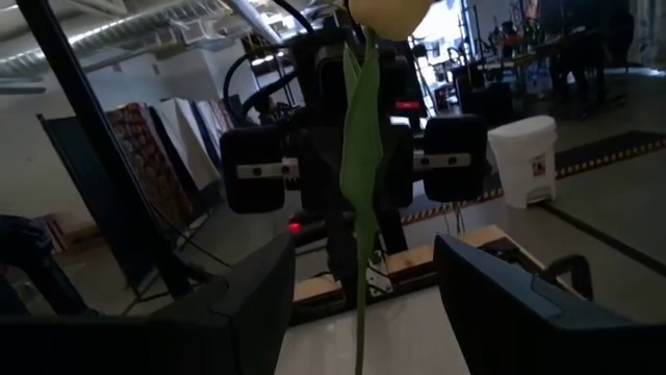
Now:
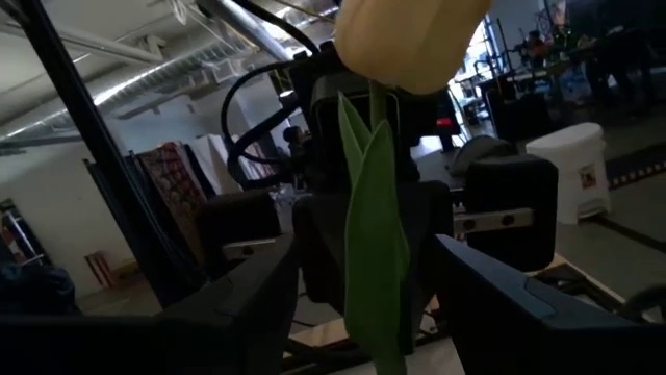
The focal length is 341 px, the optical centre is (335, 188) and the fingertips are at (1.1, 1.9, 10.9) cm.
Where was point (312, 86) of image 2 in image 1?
[314, 55]
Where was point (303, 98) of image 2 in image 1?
[302, 67]
